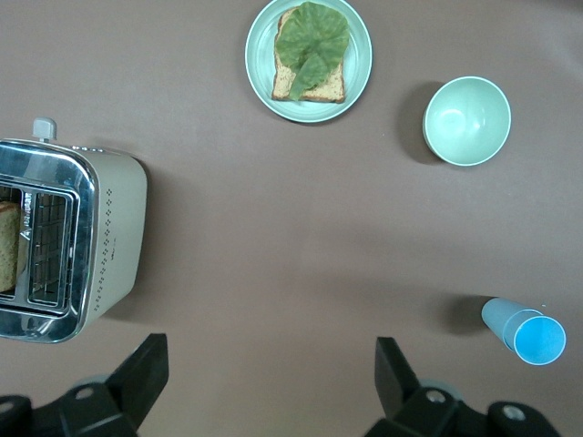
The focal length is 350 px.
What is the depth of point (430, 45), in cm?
57.7
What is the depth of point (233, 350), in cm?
64.4
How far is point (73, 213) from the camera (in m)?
0.422
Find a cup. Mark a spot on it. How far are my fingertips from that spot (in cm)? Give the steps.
Where the fingertips would meet: at (272, 355), depth: about 16.4 cm
Cup: at (529, 332), depth: about 54.5 cm
Ahead = object depth - fingertip depth = 54.5 - 16.4 = 38.1 cm
Right of the fingertips: about 37.7 cm
Down from the fingertips: about 11.0 cm
Total distance = sqrt(ahead^2 + right^2 + down^2) = sqrt(38.1^2 + 37.7^2 + 11.0^2) = 54.7 cm
